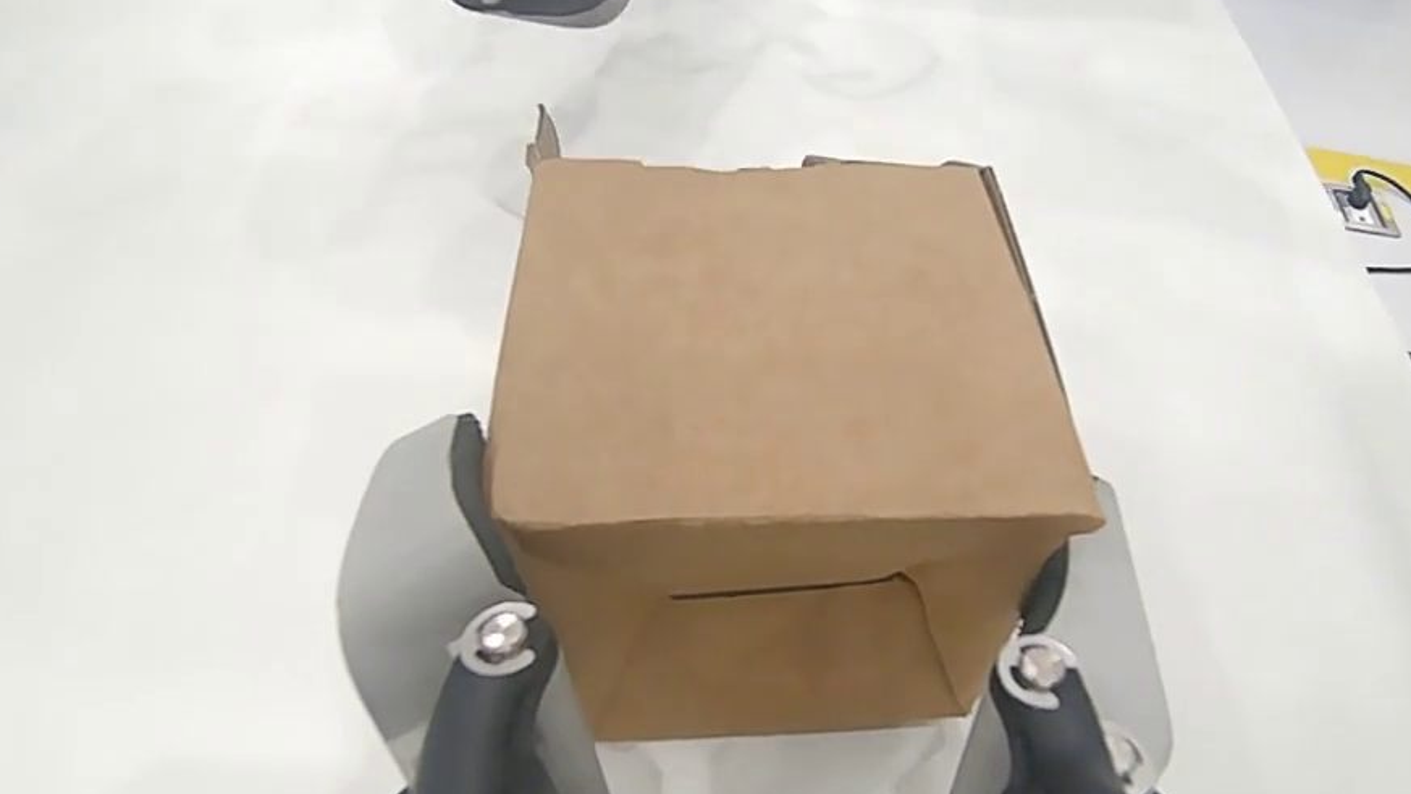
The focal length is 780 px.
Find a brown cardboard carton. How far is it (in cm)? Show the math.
Pixel: (787, 468)
Endpoints: (492, 417), (1092, 488)
Apparent size = sqrt((1092 - 492)^2 + (488 - 417)^2) = 604 px
Actual size: about 8.0 cm
Depth = focal length * actual size / apparent size = 780 * 8.0 / 604 = 10.3 cm
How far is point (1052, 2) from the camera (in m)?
0.381
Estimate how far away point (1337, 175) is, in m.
1.386
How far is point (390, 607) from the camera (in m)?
0.086
